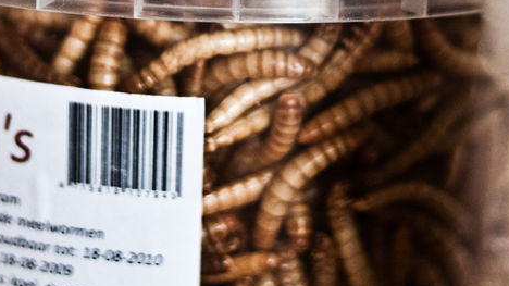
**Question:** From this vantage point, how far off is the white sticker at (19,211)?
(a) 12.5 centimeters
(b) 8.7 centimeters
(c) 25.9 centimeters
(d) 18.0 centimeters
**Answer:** (c)

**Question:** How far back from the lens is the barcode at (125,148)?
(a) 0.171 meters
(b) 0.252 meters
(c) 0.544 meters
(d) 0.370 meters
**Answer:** (b)

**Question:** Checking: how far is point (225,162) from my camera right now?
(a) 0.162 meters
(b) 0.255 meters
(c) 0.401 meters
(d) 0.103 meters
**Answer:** (b)

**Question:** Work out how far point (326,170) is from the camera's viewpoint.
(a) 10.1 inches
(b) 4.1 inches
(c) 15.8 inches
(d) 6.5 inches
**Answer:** (a)

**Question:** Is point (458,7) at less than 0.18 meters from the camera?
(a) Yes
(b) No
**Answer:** (b)

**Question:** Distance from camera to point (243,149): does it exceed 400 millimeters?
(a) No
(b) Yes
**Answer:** (a)

